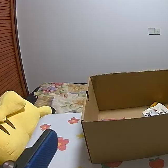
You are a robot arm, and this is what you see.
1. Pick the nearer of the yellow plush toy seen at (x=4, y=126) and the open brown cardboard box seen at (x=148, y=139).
The open brown cardboard box.
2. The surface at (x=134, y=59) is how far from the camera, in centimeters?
215.1 centimeters.
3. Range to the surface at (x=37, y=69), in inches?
91.6 inches.
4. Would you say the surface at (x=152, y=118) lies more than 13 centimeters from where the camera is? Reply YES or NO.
YES.
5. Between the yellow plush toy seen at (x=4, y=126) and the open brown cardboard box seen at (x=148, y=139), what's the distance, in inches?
22.4 inches.
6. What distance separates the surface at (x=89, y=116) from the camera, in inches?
13.9 inches.
